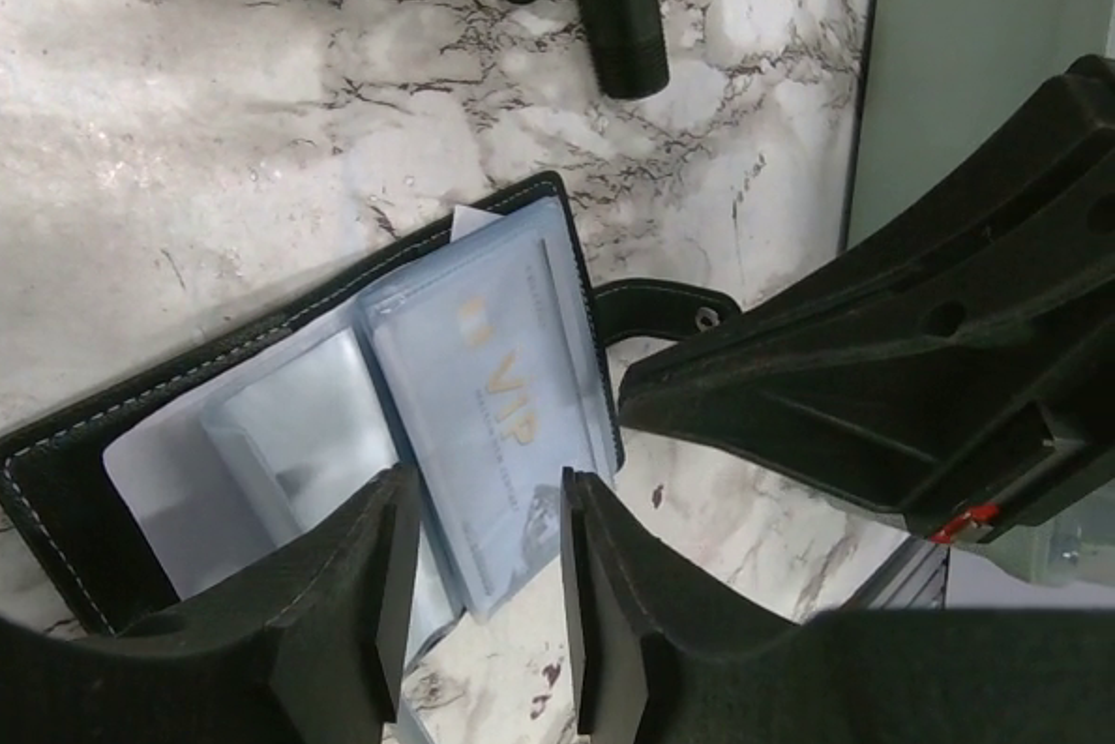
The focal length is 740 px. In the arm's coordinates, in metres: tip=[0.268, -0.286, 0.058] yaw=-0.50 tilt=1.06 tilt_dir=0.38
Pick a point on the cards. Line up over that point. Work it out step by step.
Cards: at (488, 388)
Going straight down, the gripper lands at: (390, 465)
Error right in the image ≈ 0.029 m
Error up in the image ≈ 0.014 m
Image right, in the arm's axes = (cos(yaw), sin(yaw)) = (cos(-0.50), sin(-0.50)) = (0.878, -0.479)
Image up, in the arm's axes = (-sin(yaw), cos(yaw)) = (0.479, 0.878)
Move = error right × image right + error up × image up = 0.029 × (0.878, -0.479) + 0.014 × (0.479, 0.878) = (0.032, -0.002) m
New position = tip + move = (0.268, -0.286) + (0.032, -0.002) = (0.300, -0.288) m
Distance to move = √(0.032² + (-0.002)²) = 0.032 m
Lined up before the move (within 0.02 m)? 0.032 ≥ 0.02, so no
